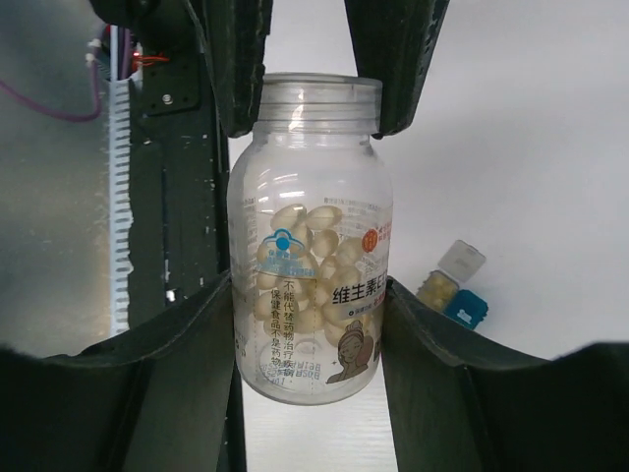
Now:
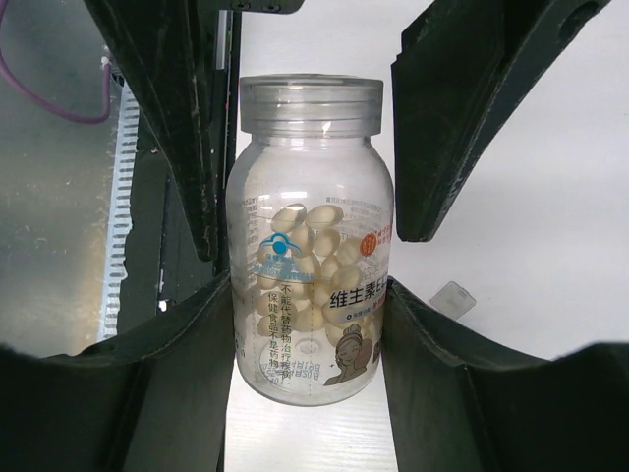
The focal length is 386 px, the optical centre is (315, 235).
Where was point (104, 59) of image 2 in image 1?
[89, 56]
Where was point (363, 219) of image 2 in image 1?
moved
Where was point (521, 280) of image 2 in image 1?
[532, 235]
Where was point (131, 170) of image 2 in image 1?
[127, 164]
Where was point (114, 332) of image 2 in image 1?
[126, 326]
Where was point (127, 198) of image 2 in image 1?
[125, 192]
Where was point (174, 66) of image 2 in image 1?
moved
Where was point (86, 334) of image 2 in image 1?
[99, 331]
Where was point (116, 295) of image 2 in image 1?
[124, 289]
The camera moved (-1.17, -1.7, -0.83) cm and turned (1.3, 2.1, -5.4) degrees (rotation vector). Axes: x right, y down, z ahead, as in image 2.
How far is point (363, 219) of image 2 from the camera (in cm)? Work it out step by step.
In image 1: it moved, so can't triangulate
Estimated depth ~ 10.3 cm
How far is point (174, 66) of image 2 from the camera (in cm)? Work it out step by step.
In image 1: it moved, so can't triangulate
Estimated depth ~ 7.5 cm
